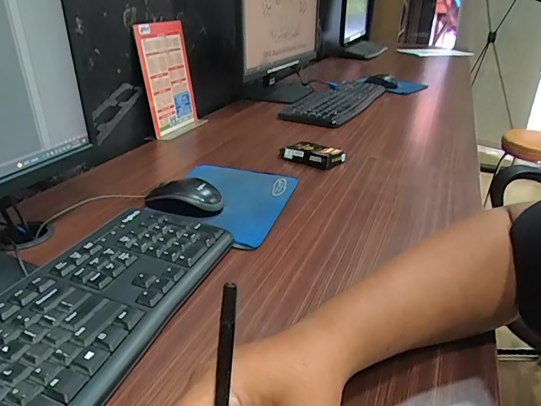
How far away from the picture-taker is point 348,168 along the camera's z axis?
71.1cm

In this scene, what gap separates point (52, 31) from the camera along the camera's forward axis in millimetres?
454

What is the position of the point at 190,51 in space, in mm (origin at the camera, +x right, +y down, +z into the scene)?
(-182, -346, 934)

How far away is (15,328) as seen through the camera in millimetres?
332

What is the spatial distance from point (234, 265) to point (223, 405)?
0.237 metres

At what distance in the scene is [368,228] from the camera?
0.527 m

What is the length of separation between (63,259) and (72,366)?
0.144 metres

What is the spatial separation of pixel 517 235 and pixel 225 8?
0.909 m

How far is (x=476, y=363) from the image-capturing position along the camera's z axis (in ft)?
1.116

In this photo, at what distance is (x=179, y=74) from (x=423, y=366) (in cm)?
73.9

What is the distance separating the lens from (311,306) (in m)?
0.396

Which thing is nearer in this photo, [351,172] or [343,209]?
[343,209]

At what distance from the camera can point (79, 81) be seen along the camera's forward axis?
1.634ft

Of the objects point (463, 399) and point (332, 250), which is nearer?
point (463, 399)

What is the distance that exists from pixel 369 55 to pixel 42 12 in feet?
5.956

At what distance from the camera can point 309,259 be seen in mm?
460

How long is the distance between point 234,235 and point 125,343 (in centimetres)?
19.4

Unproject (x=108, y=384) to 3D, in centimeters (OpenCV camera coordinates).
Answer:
(-12.0, 13.4, 30.2)

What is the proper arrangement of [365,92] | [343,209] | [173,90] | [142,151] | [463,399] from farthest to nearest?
[365,92] → [173,90] → [142,151] → [343,209] → [463,399]

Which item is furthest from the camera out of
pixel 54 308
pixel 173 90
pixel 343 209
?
pixel 173 90

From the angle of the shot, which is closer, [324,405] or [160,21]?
[324,405]

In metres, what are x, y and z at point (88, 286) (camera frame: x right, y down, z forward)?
(-0.169, 0.078, 0.381)

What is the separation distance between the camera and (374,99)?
3.886 ft
